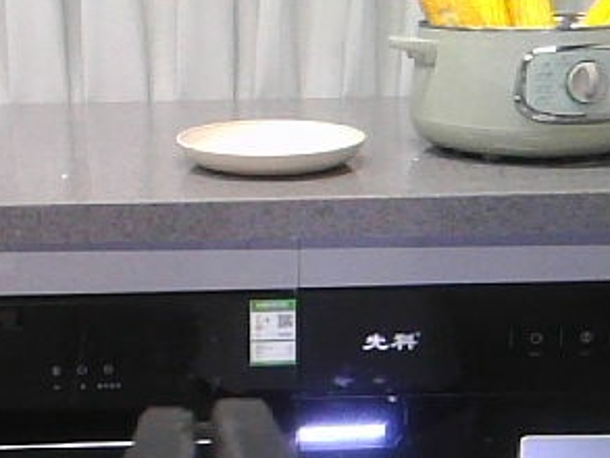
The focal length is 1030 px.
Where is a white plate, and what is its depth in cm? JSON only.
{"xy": [252, 159], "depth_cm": 98.2}
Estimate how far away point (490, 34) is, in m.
1.001
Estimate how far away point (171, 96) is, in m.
1.542
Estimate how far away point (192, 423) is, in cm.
11.1
